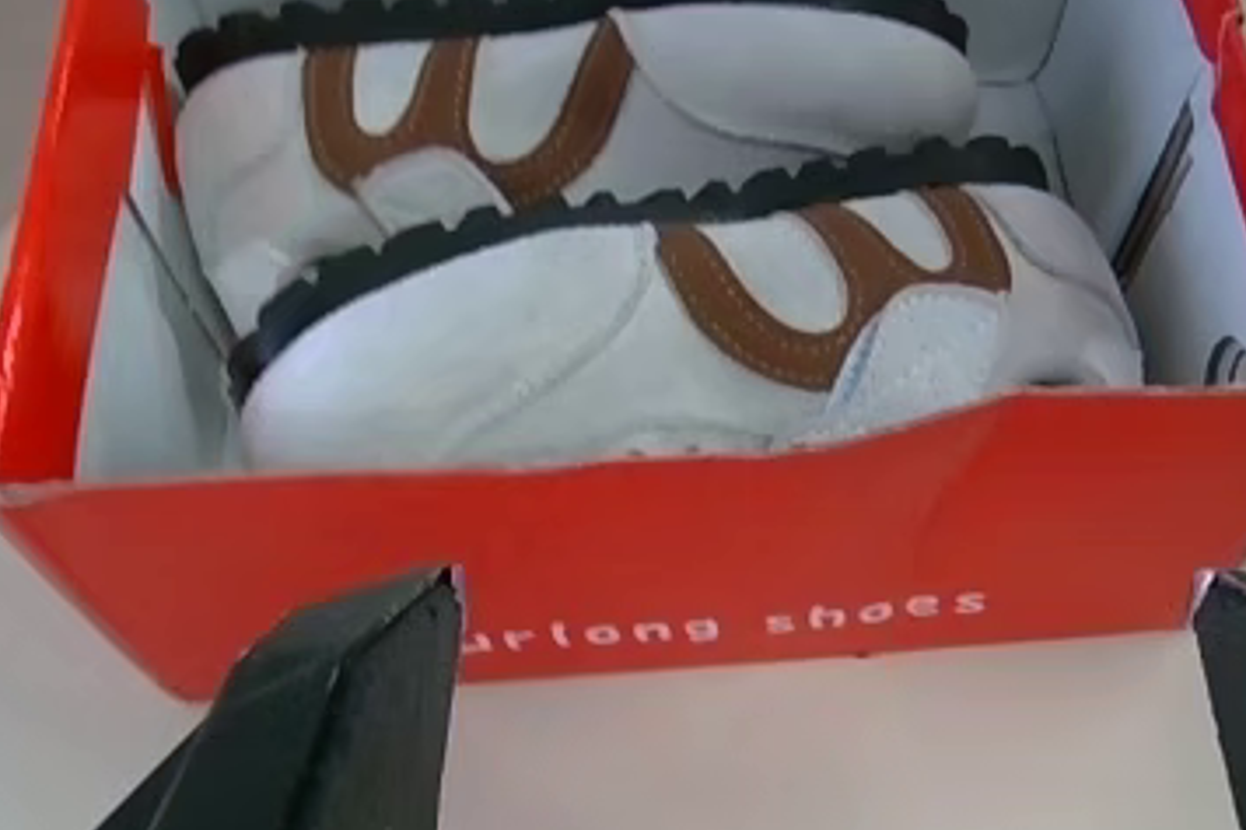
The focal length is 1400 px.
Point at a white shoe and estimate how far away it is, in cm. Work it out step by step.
Location: (869, 292)
Edges: (239, 396), (1102, 255)
Size in pixels = √((1102 − 239)² + (396 − 255)²) = 874 px
Real size ≈ 14.8 cm
Depth = focal length × real size ÷ size in pixels = 1400 × 14.8 ÷ 874 = 23.7 cm
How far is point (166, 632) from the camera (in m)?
0.21
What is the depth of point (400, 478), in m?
0.17
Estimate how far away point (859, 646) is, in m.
0.23
